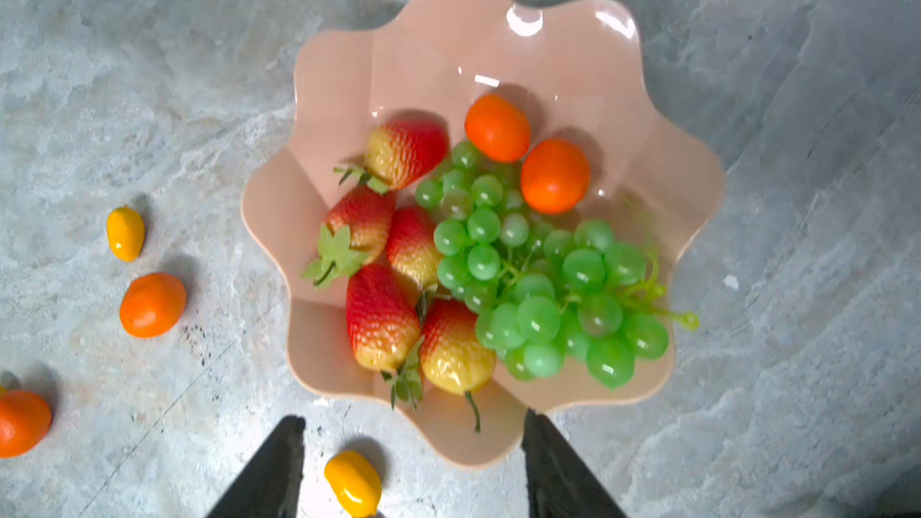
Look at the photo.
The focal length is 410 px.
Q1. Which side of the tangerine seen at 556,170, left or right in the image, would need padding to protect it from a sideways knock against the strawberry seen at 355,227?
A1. left

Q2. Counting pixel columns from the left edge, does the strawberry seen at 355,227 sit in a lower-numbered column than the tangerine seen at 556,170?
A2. yes

